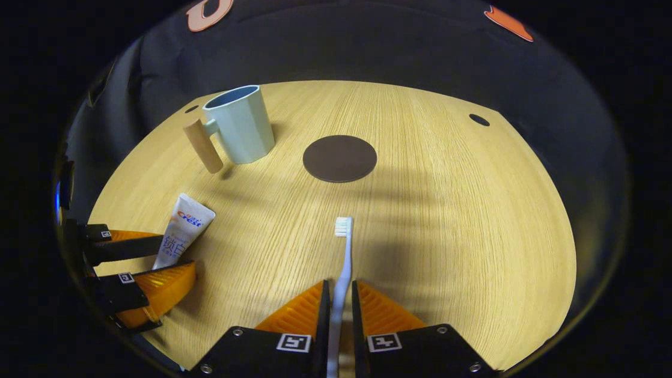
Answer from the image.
Can you tell how far the point at 286,313 is from the camera?
about 3.5 in
Find the distance between the point at 450,169 and the camera.
about 8.9 in
Which is closer: the point at 314,261, the point at 458,207?
the point at 314,261
